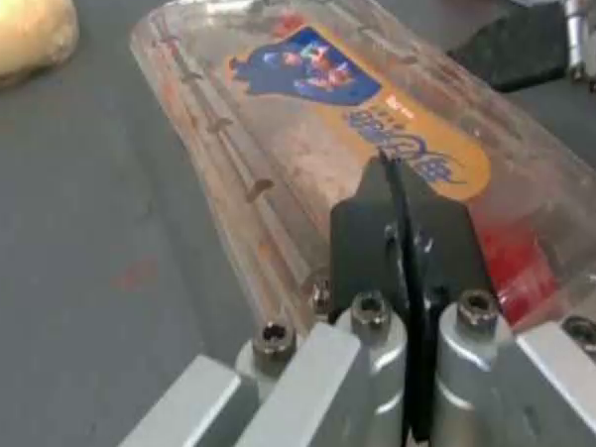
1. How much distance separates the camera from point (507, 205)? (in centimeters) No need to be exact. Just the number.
20
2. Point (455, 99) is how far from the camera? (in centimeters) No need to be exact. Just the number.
24
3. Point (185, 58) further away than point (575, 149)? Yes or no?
yes
